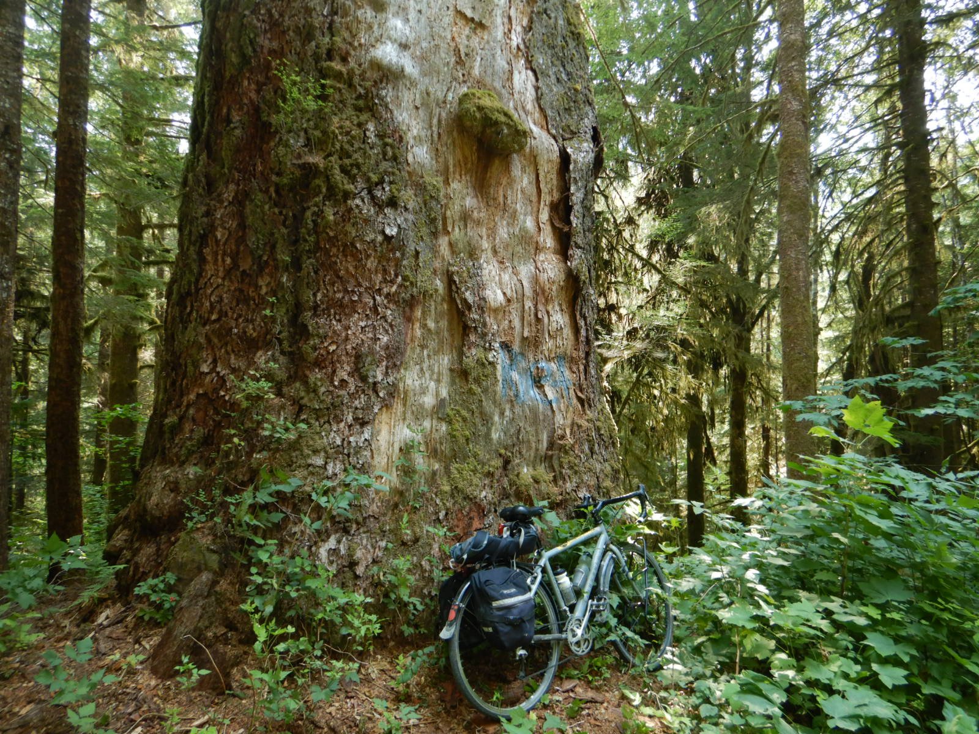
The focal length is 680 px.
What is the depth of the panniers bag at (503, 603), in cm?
304.3
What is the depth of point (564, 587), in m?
3.46
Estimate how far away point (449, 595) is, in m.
3.15
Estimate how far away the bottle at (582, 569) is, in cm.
360.7
